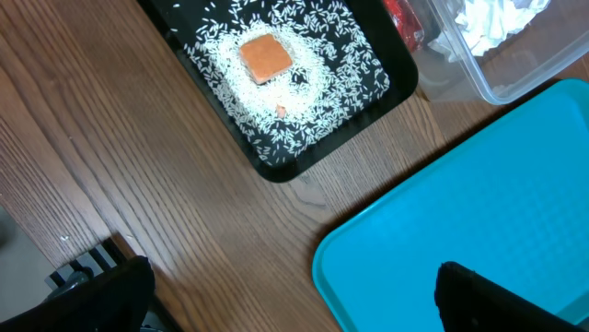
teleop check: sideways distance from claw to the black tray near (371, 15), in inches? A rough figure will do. right by 3 inches
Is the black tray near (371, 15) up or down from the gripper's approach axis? up
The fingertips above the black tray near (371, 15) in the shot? no
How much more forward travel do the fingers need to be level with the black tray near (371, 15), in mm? ~263 millimetres
